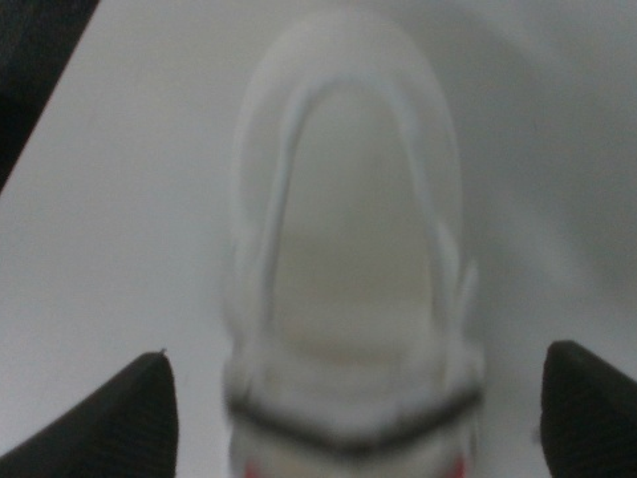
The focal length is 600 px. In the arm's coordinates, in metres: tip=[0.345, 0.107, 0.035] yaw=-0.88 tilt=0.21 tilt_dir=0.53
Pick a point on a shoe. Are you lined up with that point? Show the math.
Shoe: pixel (345, 252)
Where the gripper would land: (354, 331)
Error right in the image ≈ -0.001 m
Error up in the image ≈ 0.020 m
Image right, in the arm's axes = (cos(yaw), sin(yaw)) = (cos(-0.88), sin(-0.88)) = (0.637, -0.771)
Image up, in the arm's axes = (-sin(yaw), cos(yaw)) = (0.771, 0.637)
Move = error right · image right + error up · image up = -0.001 · (0.637, -0.771) + 0.020 · (0.771, 0.637) = (0.015, 0.014) m
Target = tip + move = (0.345, 0.107) + (0.015, 0.014) = (0.360, 0.121) m
Distance to move = √(0.015² + 0.014²) = 0.021 m
Lined up (within 0.02 m)? 0.021 ≥ 0.02, so no
